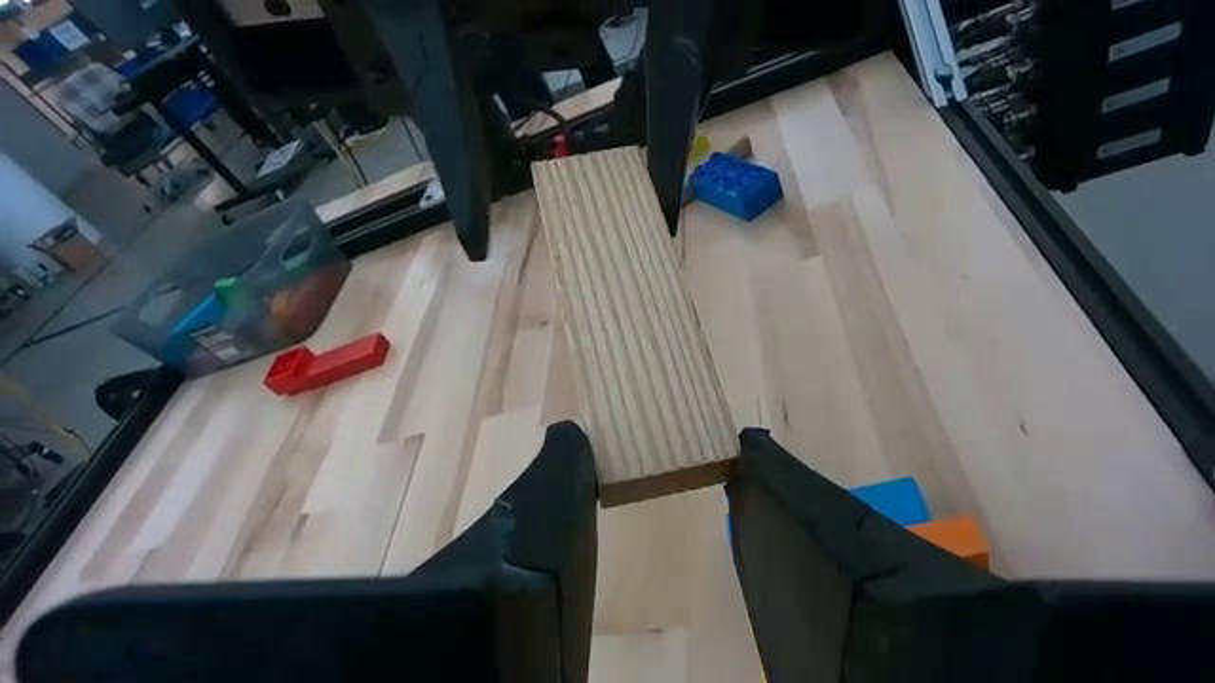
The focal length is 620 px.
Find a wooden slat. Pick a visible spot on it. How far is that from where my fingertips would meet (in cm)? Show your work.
Where the fingertips would meet: pixel (670, 454), depth ~ 11.0 cm
Wooden slat: pixel (655, 408), depth ~ 10.1 cm
Forward = object depth - fingertip depth = 10.1 - 11.0 = -0.9 cm
Right of the fingertips ~ -0.3 cm
Down from the fingertips ~ -0.9 cm
Straight-line distance = sqrt(forward**2 + right**2 + down**2) = sqrt((-0.9)**2 + (-0.3)**2 + (-0.9)**2) = 1.3 cm
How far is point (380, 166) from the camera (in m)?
3.652
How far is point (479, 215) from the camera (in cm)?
12.8
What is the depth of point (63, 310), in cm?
418.0
